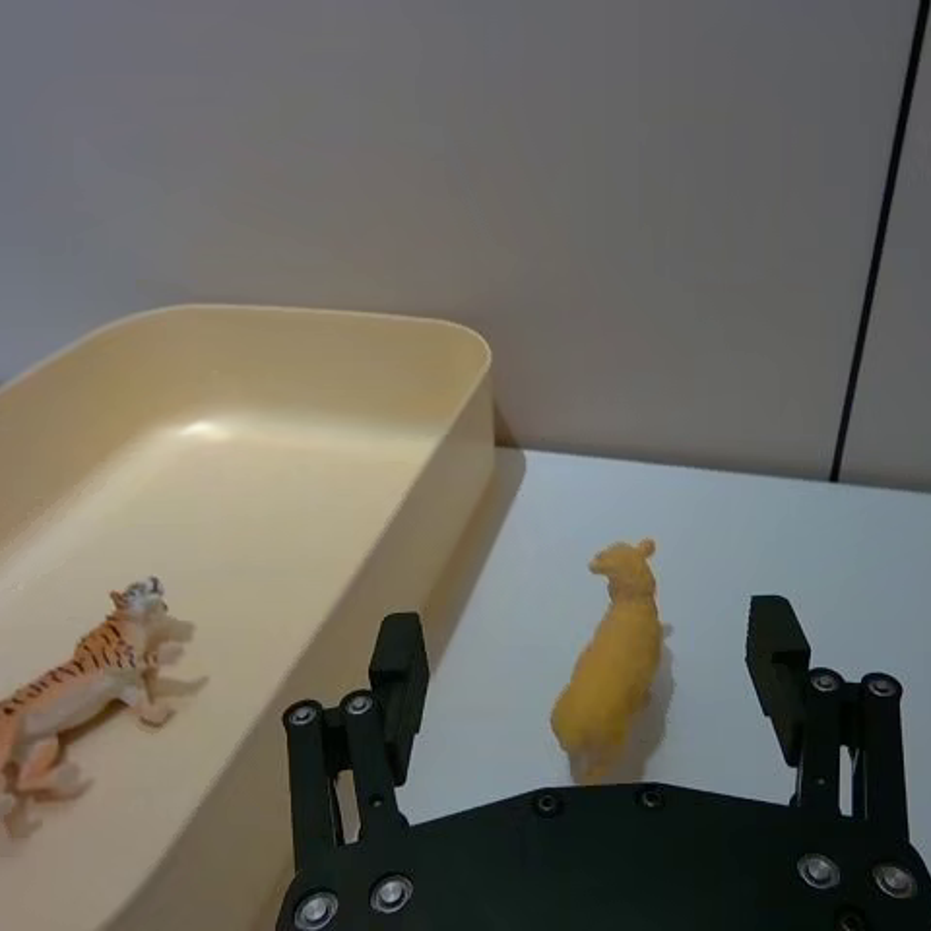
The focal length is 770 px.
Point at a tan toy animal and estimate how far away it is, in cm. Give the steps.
Location: (615, 668)
Opposite edges: (583, 652), (657, 670)
Size in pixels = √((657 − 583)² + (670 − 652)²) = 76 px
True size ≈ 2.8 cm
Distance from the camera = focal length × true size ÷ size in pixels = 770 × 2.8 ÷ 76 = 28.4 cm
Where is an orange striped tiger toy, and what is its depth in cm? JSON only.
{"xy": [115, 660], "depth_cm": 32.2}
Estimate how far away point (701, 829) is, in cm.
10.9
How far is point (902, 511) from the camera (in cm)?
40.5
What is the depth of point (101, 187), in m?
0.431
